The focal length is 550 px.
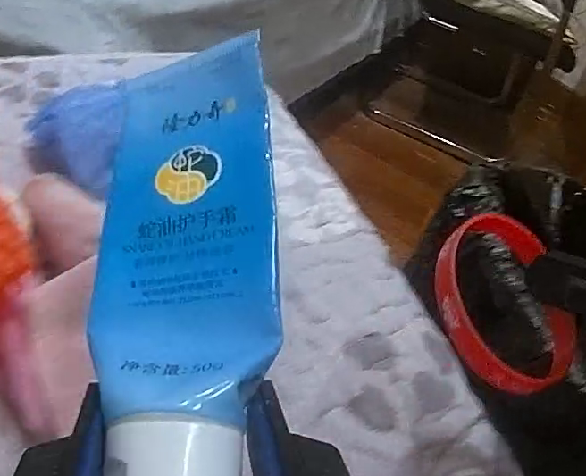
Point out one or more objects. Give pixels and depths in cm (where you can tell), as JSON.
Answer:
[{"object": "blue hand-cream tube", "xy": [188, 238], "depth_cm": 12.4}, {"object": "ring", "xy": [456, 305]}]

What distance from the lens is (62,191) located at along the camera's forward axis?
0.22 metres

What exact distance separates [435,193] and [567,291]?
126.6 centimetres

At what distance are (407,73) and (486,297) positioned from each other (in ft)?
6.12

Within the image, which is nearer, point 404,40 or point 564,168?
point 564,168

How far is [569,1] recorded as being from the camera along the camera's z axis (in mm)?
1232

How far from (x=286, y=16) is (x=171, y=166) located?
0.98 metres

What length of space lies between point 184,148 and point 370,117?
60.61 inches

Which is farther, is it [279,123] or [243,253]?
[279,123]

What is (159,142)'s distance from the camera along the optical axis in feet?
0.47

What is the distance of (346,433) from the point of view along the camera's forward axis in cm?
22.5

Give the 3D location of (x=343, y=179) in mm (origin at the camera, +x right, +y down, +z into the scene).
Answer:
(124, -142, 1323)

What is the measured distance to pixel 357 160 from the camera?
141.1cm

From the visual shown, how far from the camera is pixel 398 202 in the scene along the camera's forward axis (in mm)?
1320

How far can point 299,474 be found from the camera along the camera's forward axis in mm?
85

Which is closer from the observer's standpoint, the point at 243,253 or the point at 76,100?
the point at 243,253

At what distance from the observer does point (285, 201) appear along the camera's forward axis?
32.8cm

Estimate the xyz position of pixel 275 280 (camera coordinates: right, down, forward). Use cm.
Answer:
(-0.4, 0.9, 11.8)
